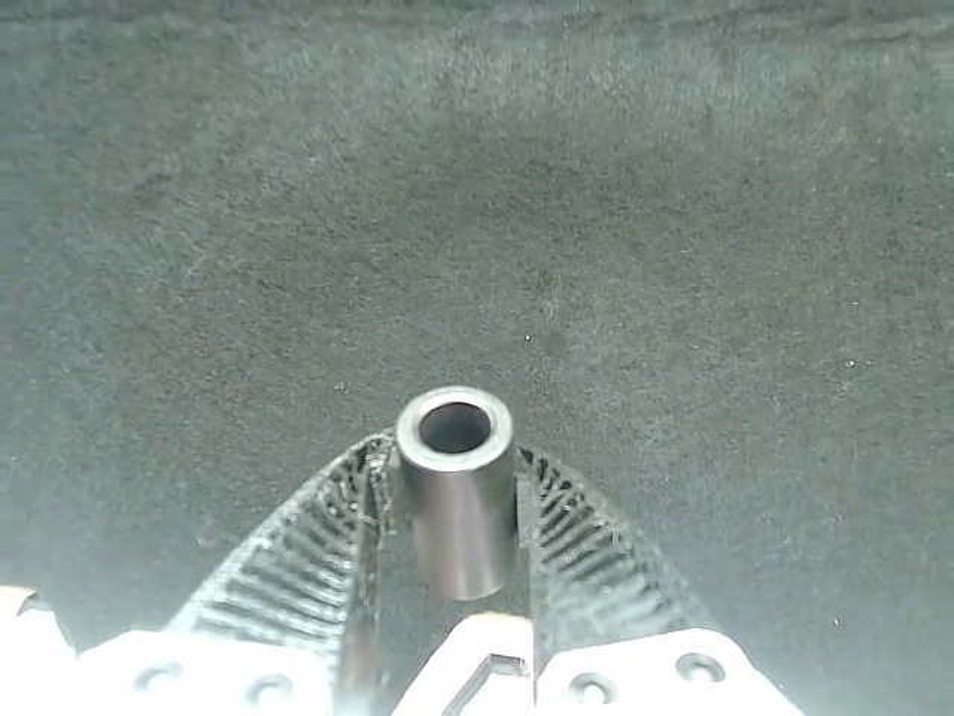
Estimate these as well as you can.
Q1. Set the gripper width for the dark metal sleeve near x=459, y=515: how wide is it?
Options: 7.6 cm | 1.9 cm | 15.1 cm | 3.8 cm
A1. 1.9 cm

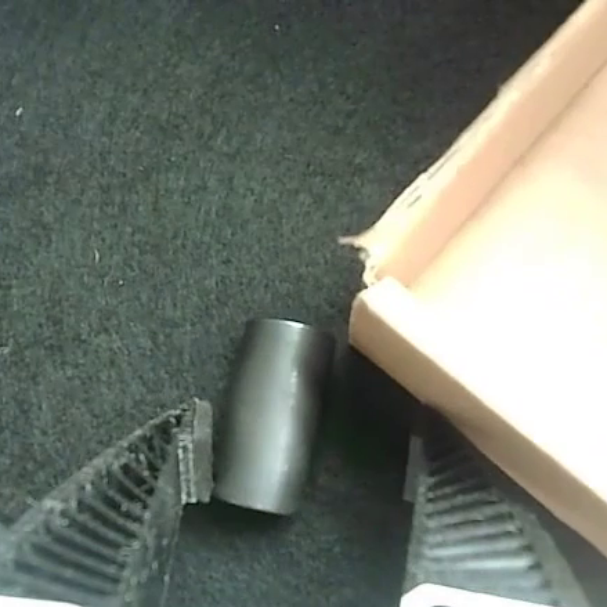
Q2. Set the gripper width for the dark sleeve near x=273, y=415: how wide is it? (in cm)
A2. 2.1 cm

